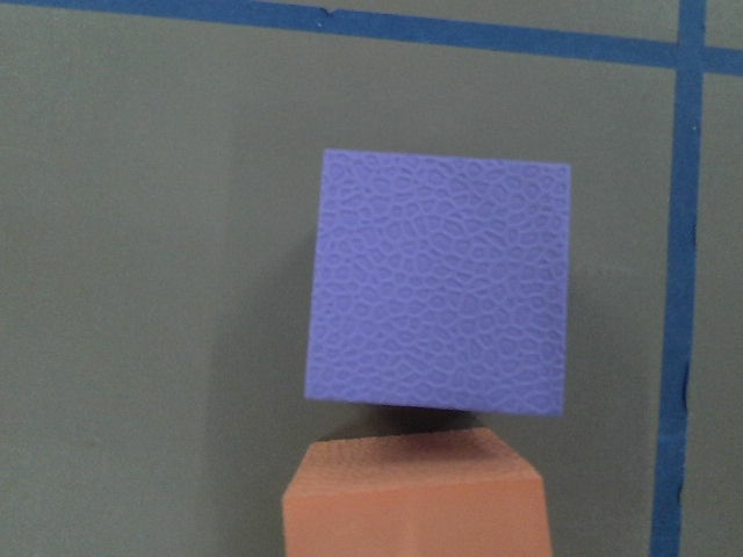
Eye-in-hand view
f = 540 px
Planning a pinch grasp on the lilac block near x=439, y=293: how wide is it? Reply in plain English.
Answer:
The breadth of the lilac block near x=439, y=293 is about 5.9 cm.
